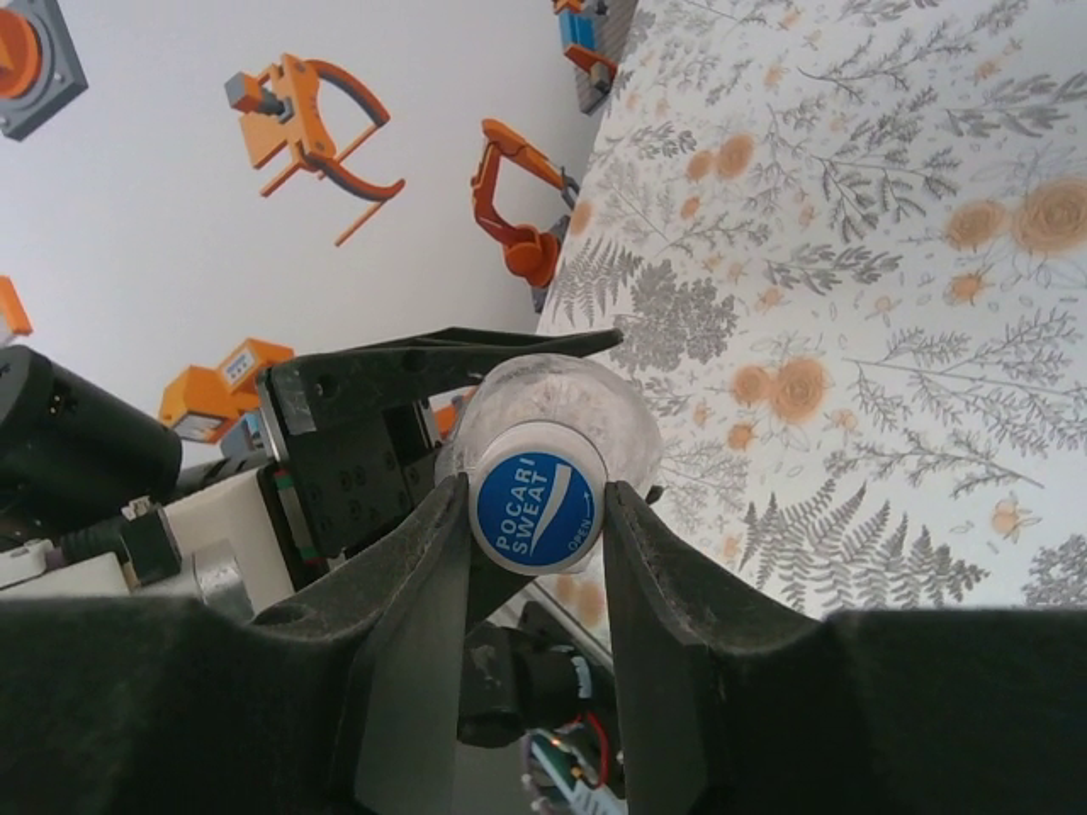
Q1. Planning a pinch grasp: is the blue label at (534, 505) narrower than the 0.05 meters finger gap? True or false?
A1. true

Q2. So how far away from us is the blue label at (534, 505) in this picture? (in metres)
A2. 0.137 meters

